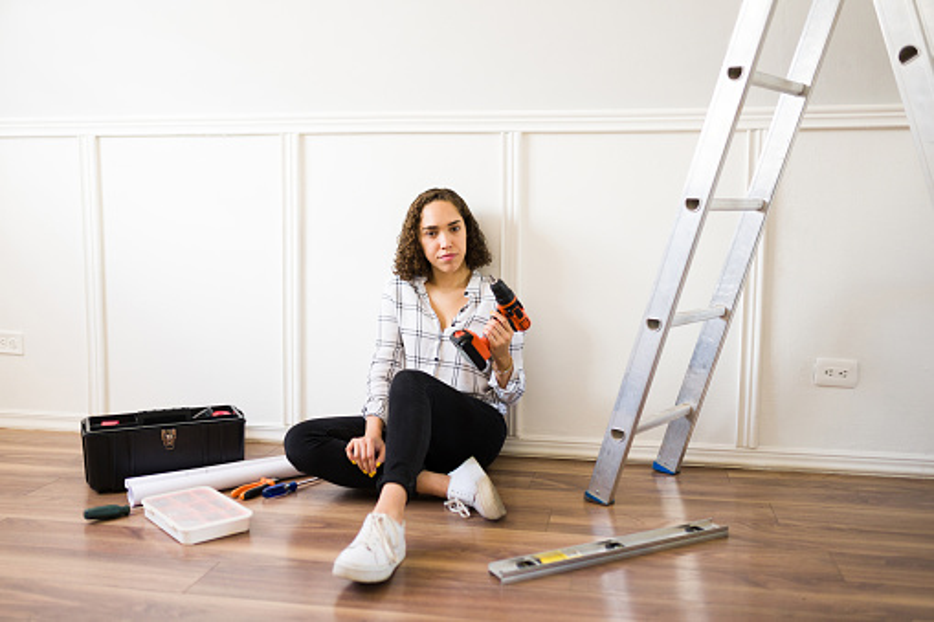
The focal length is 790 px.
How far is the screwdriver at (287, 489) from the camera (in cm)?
215.2
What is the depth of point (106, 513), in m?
1.959
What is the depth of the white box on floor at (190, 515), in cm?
191.5
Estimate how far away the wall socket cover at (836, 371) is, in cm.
237.9
